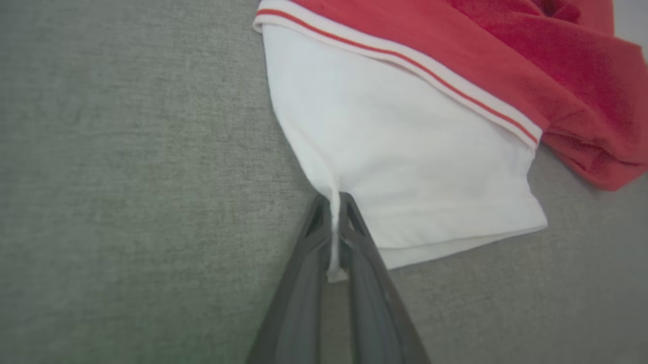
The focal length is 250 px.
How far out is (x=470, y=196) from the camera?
0.117m

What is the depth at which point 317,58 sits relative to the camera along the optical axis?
11.9 cm

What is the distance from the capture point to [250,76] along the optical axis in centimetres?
10.7

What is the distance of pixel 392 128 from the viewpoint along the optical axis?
0.115 meters

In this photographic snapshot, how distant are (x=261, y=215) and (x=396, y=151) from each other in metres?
0.064

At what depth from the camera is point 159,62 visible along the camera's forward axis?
0.318ft

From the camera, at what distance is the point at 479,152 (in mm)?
123

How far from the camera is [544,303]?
10.9 cm

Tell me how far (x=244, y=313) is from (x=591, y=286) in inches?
6.81

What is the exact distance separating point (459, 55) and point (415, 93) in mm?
41

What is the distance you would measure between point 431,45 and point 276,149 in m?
0.107

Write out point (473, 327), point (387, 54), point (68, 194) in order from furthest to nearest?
point (387, 54) > point (473, 327) > point (68, 194)

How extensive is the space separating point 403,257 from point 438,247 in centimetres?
1.8

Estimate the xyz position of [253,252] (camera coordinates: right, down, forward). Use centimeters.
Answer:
(-2.3, 2.5, 8.0)

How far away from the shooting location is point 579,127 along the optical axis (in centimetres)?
13.7

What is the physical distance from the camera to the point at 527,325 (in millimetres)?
102

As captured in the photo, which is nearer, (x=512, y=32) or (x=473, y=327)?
(x=473, y=327)

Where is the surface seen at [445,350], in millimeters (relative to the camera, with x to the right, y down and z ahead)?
(44, 64, 88)

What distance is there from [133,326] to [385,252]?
0.273 feet

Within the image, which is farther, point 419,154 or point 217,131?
point 419,154

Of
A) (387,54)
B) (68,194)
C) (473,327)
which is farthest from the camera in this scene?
(387,54)

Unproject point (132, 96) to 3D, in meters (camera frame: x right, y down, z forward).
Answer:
(-0.069, -0.028, 0.088)

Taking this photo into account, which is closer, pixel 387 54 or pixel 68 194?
pixel 68 194
